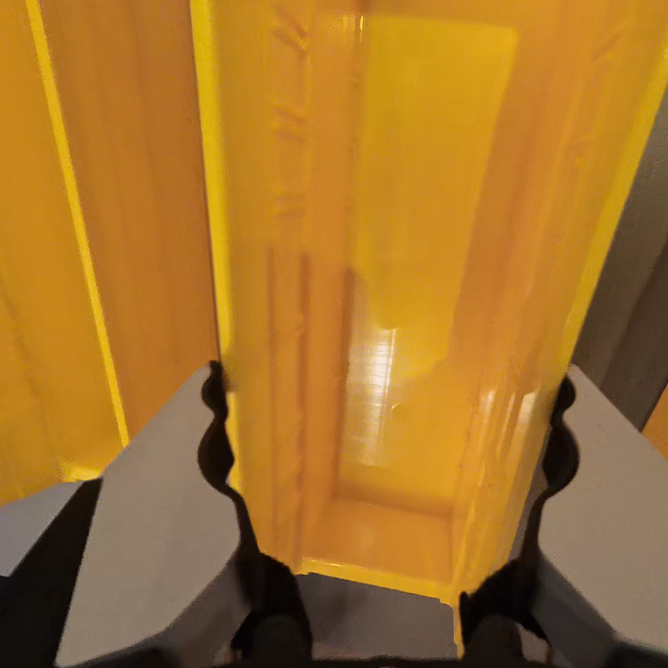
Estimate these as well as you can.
### What's the depth of point <248, 525> in this frame in inches?
Around 2.9 inches.

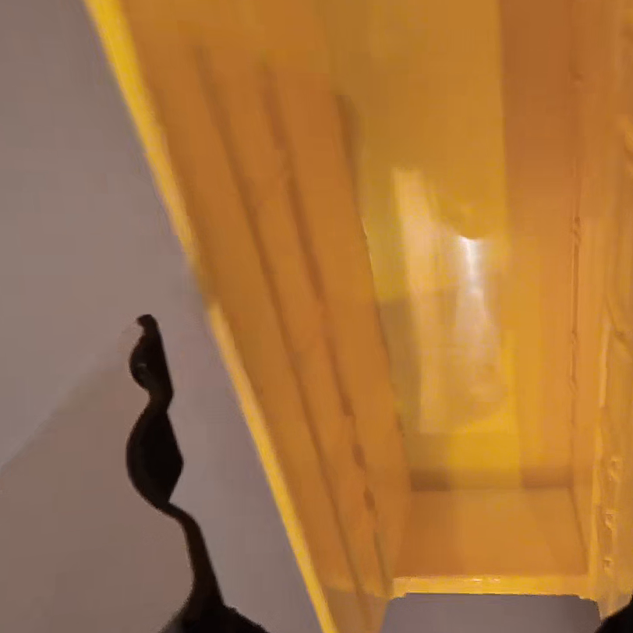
### What's the depth of point <422, 111> in this frame in inches?
Around 8.4 inches.

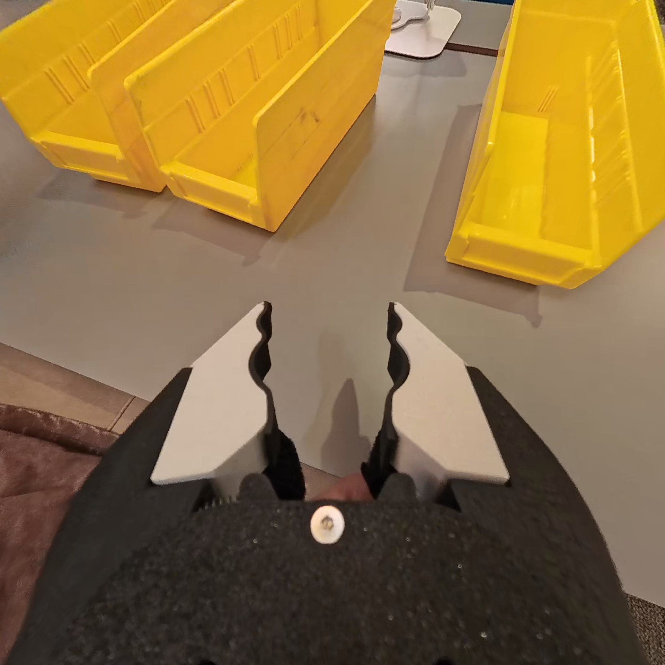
### What's the depth of point <77, 155> in this frame in inches?
Around 9.8 inches.

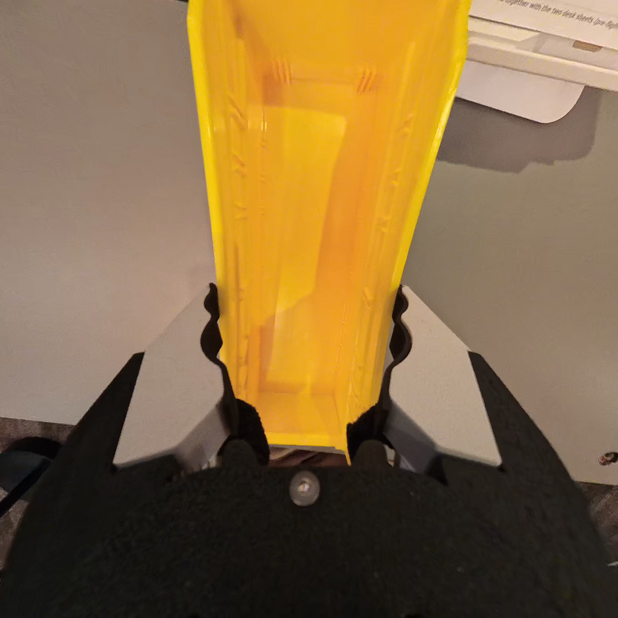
### What's the depth of point <3, 598> in this frame in inches?
Around 1.6 inches.

